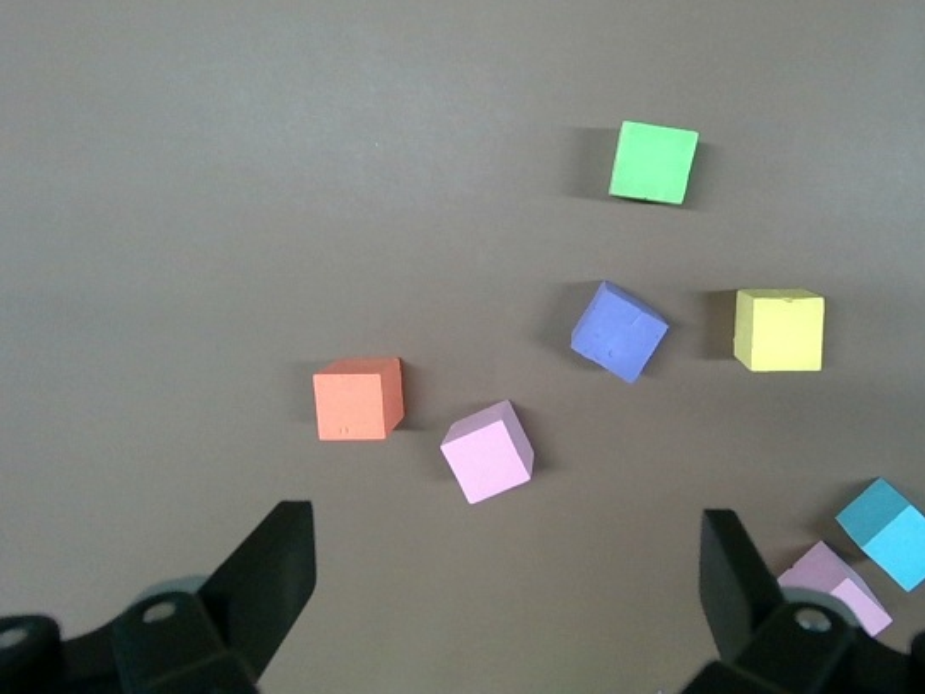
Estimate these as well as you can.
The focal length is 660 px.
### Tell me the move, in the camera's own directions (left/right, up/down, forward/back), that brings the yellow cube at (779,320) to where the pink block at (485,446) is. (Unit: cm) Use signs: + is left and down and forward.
(24.7, 11.0, 2.2)

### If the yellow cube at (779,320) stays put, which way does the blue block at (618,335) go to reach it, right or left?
right

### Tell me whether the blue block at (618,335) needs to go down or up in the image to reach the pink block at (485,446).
down

